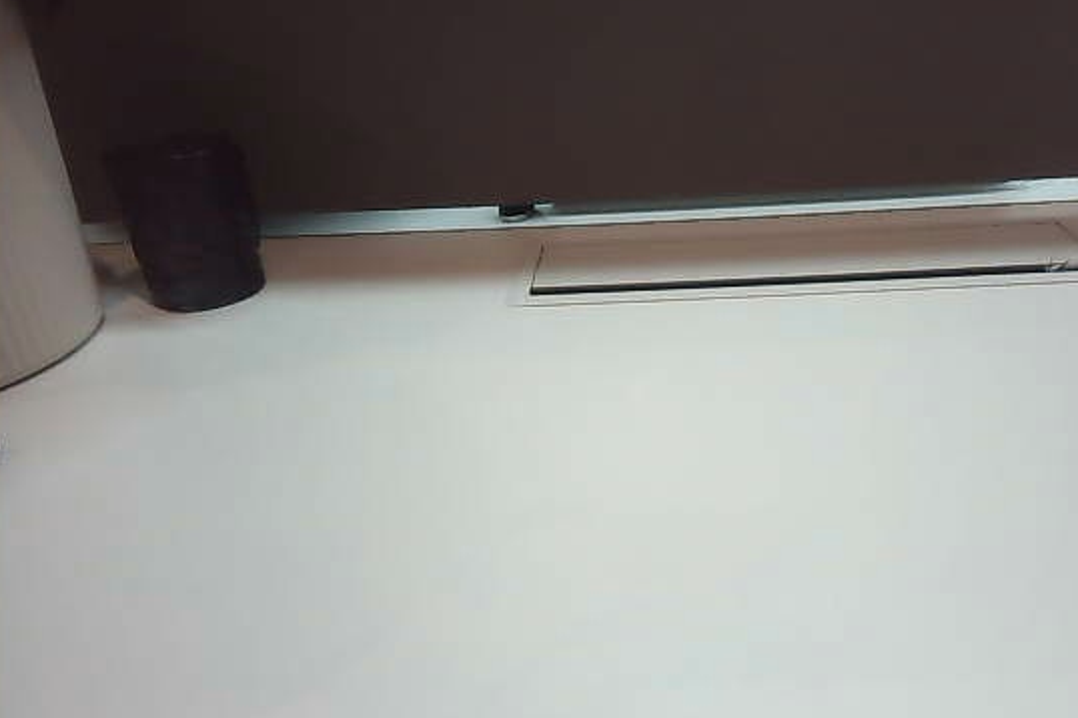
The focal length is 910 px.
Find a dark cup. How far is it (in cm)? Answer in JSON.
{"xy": [189, 219], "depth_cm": 58.6}
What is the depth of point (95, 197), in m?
0.71
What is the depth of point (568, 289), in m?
0.61
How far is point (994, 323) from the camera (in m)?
0.53
